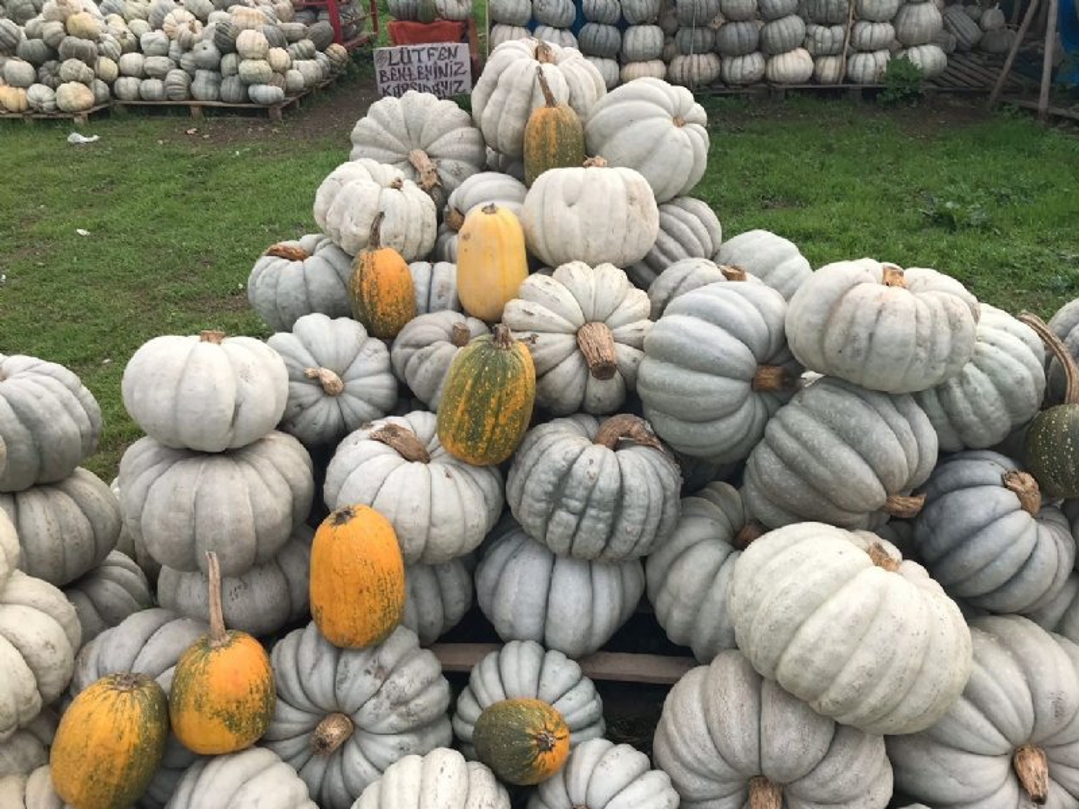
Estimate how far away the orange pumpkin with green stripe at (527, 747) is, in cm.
241.0
